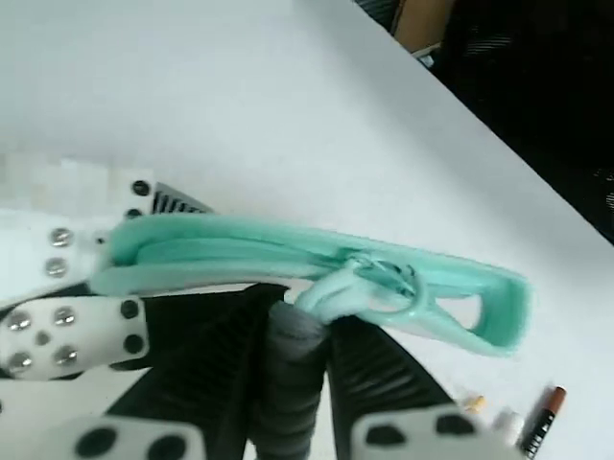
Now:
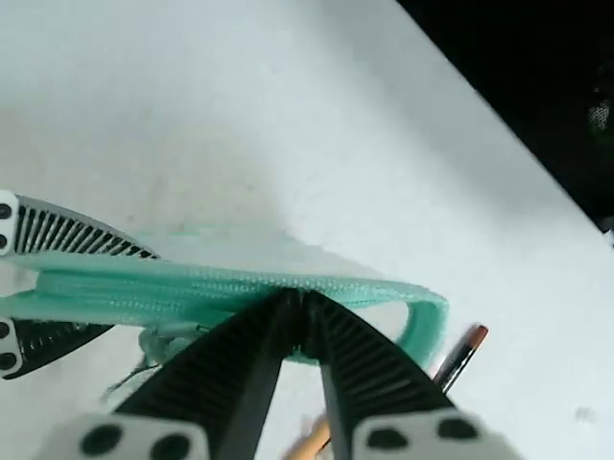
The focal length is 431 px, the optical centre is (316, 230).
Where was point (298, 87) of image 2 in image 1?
[351, 155]
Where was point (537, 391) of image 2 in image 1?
out of view
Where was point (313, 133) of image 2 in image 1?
[367, 194]
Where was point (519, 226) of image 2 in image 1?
[578, 285]
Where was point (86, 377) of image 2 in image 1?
hidden
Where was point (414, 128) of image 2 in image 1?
[462, 192]
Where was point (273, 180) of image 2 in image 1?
hidden
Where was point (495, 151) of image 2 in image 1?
[542, 214]
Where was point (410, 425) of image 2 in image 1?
on the gripper
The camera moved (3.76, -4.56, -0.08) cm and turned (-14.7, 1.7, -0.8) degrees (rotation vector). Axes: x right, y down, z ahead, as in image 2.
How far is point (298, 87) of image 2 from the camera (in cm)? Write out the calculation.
Same point in image 1: (351, 155)
Lens distortion: small
With the camera's turn undone = (351, 155) rotated by (14.7, -1.7, 0.8) degrees = (342, 34)
Parallax in y = 34 - 87 = -53 px
Pixels from centre = 34 - 230 = -196 px
Depth = (focal length * move down - pixels from centre * move ahead) / parallax = (431 * (-4.56) - (-196) * (-0.08)) / (-53) = (-1965.36 - 15.68) / (-53) = -1981.04 / (-53) = 37.4 cm
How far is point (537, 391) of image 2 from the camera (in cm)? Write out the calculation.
Same point in image 1: out of view, so can't triangulate
Depth by eye ≈ 37.7 cm
